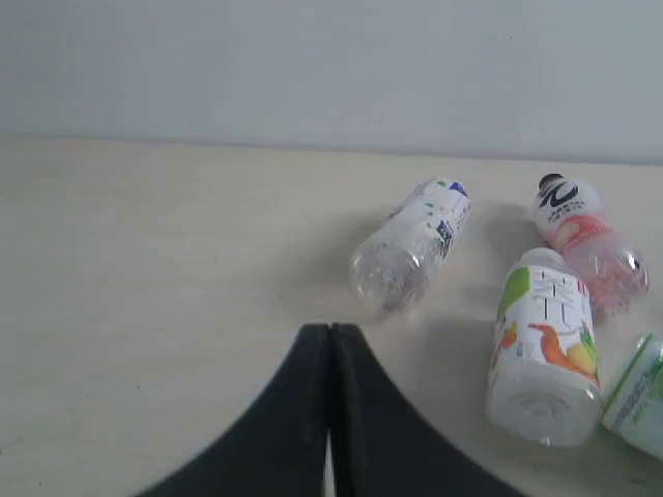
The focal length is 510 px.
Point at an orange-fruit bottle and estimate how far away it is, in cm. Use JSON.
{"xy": [544, 343], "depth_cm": 32.2}
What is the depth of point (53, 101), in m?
0.62
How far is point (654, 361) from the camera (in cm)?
31.5
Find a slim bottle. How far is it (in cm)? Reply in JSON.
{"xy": [413, 243], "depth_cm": 40.6}
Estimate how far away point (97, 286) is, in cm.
42.0
